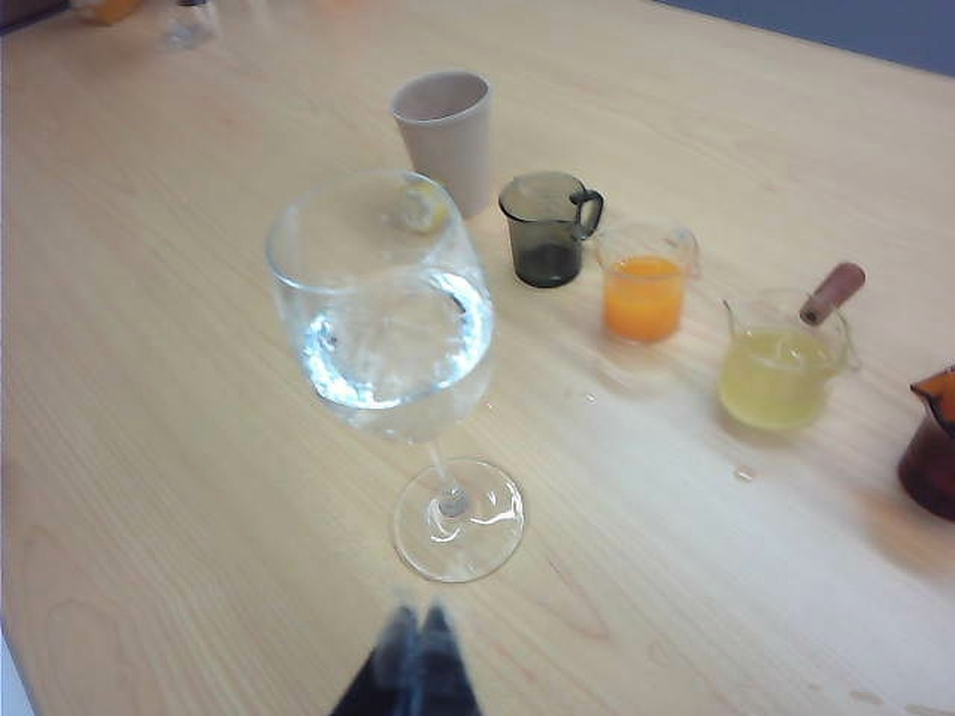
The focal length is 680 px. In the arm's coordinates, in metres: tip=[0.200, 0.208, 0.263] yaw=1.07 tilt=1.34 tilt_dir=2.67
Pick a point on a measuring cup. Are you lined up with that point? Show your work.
Measuring cup: at (781, 364)
Spot straight below the gripper: below the picture
Gap right in the picture: about 0.141 m
Gap up in the picture: about 0.217 m
Picture right, in the arm's axes = (cos(yaw), sin(yaw)) = (cos(1.07), sin(1.07)) = (0.480, 0.877)
Picture up, in the arm's axes = (-sin(yaw), cos(yaw)) = (-0.877, 0.480)
Move = gap right * picture right + gap up * picture up = 0.141 * (0.480, 0.877) + 0.217 * (-0.877, 0.480) = (-0.123, 0.228) m
Goal = tip + move = (0.200, 0.208) + (-0.123, 0.228) = (0.077, 0.436) m
Distance to move = sqrt((-0.123)^2 + 0.228^2) = 0.259 m
Lined up (within 0.02 m)? 0.259 >= 0.02, so no
